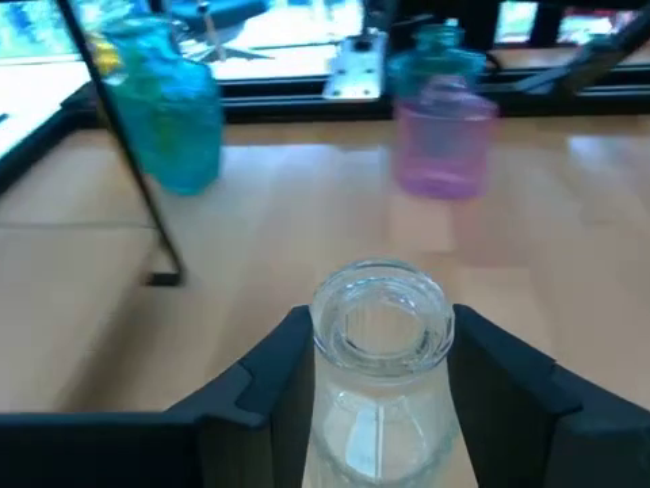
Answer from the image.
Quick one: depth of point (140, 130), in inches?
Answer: Somewhere near 12.9 inches.
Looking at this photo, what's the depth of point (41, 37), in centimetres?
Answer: 287.4 centimetres from the camera.
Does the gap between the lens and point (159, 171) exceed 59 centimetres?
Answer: Nope.
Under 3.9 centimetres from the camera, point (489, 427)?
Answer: Nope.
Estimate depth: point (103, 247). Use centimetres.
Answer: The camera is 25.3 centimetres from point (103, 247).
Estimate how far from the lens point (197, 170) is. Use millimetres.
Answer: Roughly 357 millimetres from the viewpoint.
